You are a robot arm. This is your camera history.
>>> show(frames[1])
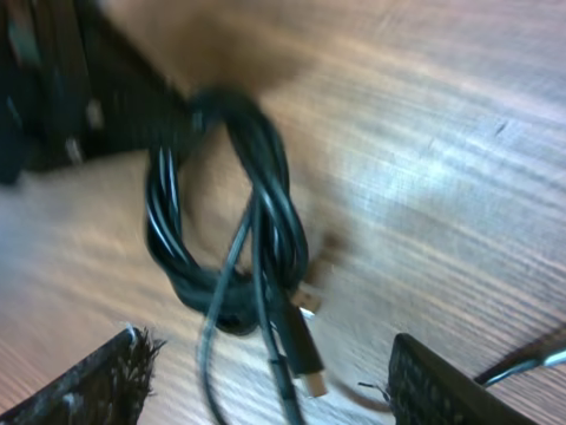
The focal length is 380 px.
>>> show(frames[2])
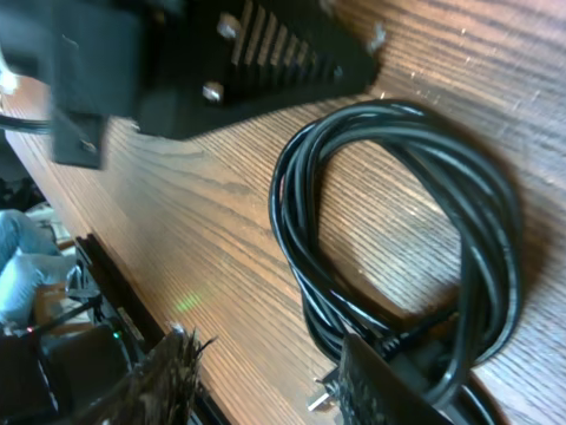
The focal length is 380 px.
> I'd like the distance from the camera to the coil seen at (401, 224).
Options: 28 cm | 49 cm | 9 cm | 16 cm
16 cm
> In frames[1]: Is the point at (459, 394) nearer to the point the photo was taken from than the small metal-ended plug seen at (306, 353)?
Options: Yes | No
Yes
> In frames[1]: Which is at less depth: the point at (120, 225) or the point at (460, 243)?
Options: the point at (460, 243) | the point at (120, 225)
the point at (460, 243)
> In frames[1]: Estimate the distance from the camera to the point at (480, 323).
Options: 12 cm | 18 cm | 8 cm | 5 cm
18 cm
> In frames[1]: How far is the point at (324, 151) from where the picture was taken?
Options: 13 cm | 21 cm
21 cm
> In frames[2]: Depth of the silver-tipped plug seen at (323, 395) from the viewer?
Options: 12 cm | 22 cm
22 cm
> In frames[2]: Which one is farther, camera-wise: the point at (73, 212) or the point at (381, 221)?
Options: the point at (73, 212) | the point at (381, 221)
the point at (73, 212)
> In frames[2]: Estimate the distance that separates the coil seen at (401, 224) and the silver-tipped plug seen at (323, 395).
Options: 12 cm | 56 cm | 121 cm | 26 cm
12 cm
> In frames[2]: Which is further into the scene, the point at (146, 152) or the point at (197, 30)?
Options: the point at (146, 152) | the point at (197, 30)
the point at (146, 152)
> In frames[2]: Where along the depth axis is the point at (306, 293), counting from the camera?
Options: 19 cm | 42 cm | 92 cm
19 cm
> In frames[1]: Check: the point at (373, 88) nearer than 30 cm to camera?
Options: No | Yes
Yes
